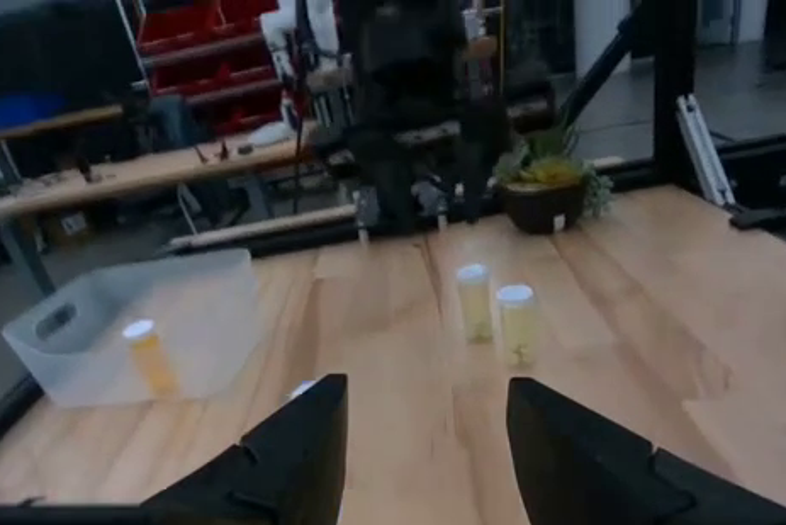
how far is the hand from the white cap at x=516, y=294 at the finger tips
11.8 inches

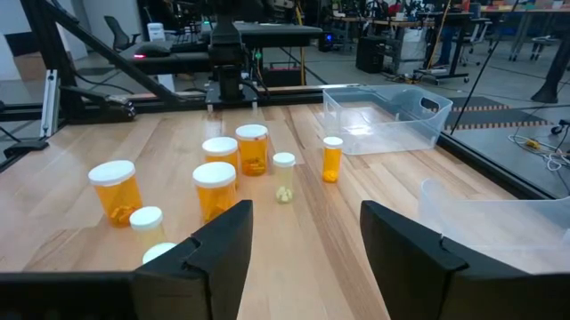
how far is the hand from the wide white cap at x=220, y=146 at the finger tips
11.0 inches

